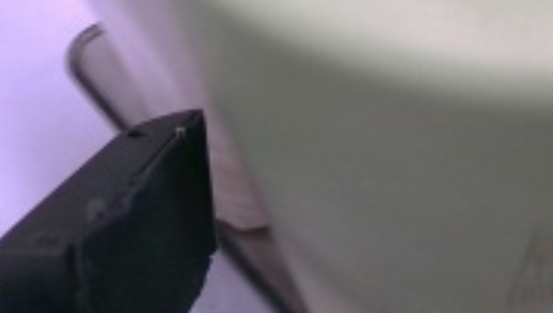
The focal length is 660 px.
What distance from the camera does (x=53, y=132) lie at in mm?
279

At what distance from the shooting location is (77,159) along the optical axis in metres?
0.271

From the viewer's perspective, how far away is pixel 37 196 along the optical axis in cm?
26.6

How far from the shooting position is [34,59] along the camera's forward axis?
11.79 inches

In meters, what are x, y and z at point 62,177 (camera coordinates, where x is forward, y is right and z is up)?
(0.268, -0.077, -0.007)

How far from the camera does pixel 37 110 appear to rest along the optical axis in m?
0.285

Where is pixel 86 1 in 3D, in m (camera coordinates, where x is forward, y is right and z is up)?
(0.313, -0.082, 0.070)

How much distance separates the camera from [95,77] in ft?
0.626

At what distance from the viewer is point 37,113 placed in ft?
0.935

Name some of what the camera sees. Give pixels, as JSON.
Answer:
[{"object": "green bottle", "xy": [502, 120]}]

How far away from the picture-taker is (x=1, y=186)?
271 mm
